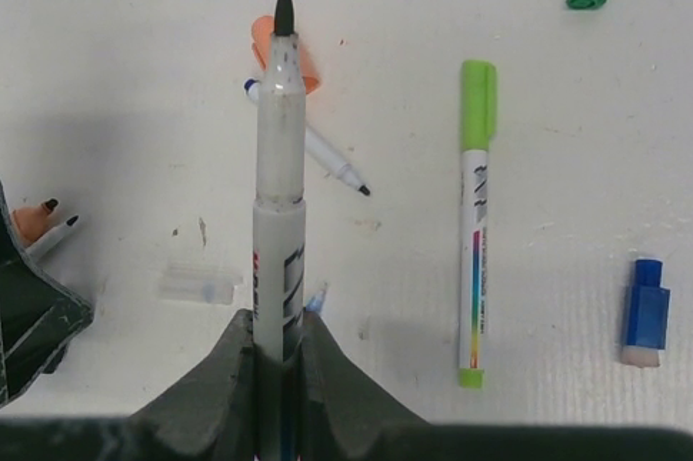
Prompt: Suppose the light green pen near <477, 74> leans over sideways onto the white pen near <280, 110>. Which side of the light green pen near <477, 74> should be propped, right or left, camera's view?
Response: Left.

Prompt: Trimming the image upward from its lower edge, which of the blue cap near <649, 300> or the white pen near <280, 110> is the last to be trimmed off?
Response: The white pen.

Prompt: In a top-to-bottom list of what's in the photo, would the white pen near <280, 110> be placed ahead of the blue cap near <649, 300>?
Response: Yes.

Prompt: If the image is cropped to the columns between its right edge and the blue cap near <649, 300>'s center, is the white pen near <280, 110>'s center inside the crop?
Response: No.

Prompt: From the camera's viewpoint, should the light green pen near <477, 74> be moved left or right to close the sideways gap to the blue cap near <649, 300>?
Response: Right.

